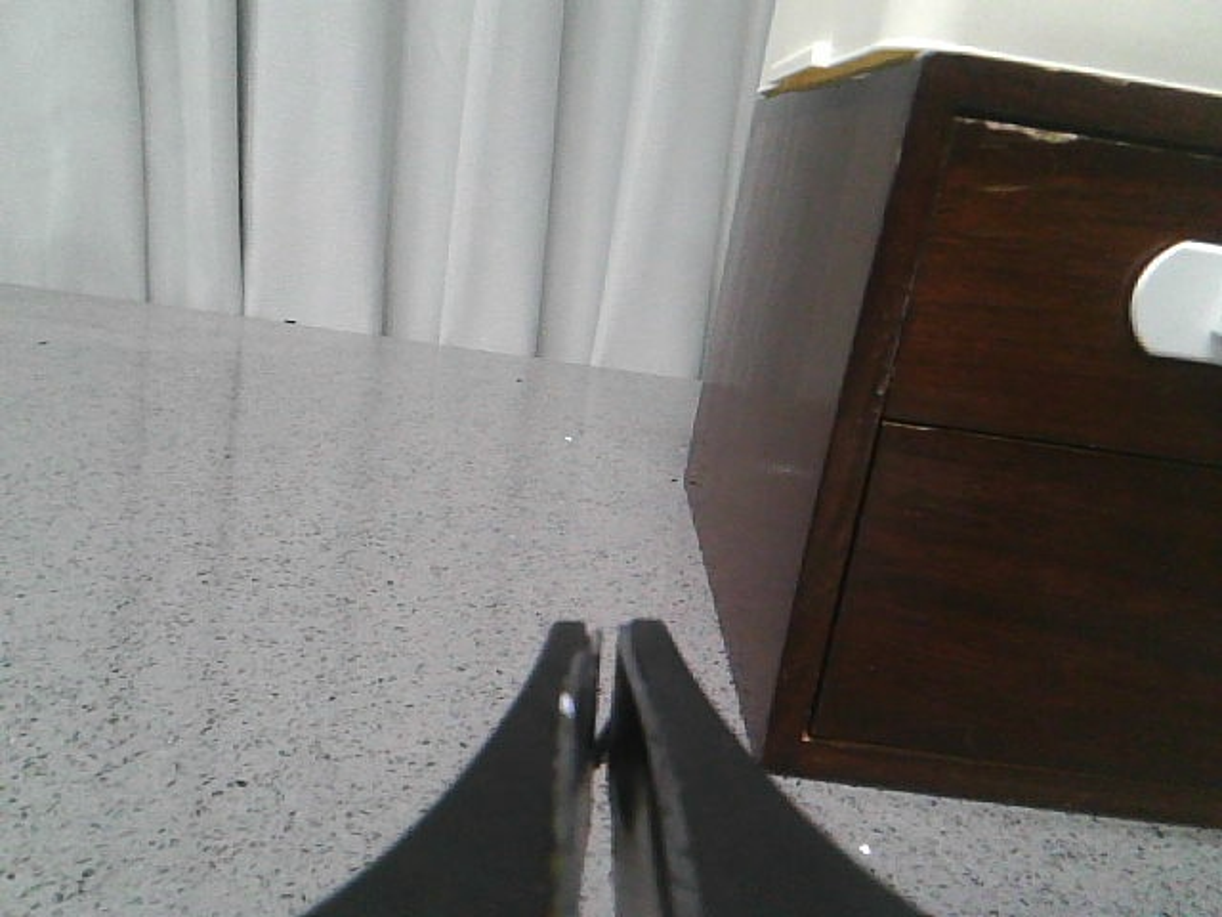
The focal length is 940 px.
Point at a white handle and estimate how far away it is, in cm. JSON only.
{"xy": [1177, 295], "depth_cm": 24.0}
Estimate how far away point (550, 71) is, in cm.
68.8
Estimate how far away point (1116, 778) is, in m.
0.285
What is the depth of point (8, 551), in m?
0.348
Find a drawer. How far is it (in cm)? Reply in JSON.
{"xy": [1051, 220], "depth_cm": 23.9}
